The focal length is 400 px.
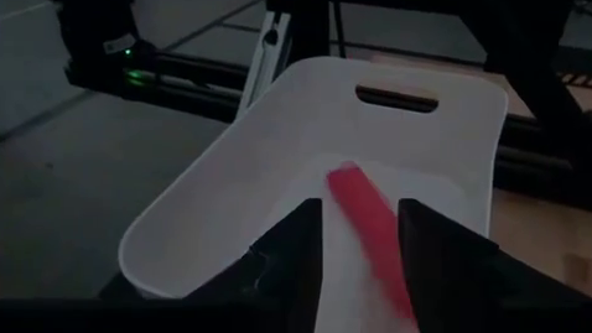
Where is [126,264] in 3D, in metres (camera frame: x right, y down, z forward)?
(-0.059, 0.034, 0.148)

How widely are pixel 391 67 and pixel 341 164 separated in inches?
2.99

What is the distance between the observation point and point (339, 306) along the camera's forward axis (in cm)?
21.4

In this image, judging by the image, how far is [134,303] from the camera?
3.7 centimetres

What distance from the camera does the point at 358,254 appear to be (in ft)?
0.78

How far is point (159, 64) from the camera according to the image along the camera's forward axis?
42.5 cm

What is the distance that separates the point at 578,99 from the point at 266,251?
38.0 centimetres

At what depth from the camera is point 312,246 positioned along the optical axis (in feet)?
0.26

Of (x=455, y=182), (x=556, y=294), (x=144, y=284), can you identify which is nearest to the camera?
(x=556, y=294)

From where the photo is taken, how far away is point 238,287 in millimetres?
62

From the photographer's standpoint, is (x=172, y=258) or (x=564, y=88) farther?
(x=564, y=88)

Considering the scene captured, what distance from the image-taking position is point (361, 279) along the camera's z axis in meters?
0.22

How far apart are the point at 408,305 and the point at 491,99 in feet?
0.41

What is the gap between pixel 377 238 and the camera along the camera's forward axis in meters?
0.23

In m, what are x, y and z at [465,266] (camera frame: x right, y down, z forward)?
(0.029, 0.017, 0.067)

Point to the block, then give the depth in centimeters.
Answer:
[369,233], 23.8 centimeters

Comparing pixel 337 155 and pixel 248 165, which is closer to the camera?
pixel 248 165

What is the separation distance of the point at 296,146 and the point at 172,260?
130 mm
